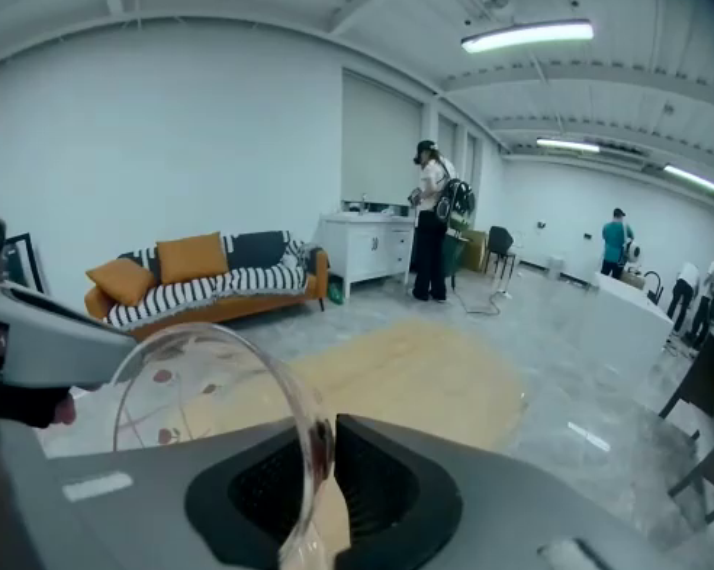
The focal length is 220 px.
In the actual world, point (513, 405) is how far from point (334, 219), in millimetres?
roughly 1965 millimetres

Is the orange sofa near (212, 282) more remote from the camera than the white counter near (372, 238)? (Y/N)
N

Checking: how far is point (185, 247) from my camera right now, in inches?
roughly 53.7 inches

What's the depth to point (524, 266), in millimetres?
roughly 4437 millimetres

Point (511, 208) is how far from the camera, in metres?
roughly 4.372 metres

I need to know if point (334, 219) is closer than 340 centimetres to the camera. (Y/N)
Y

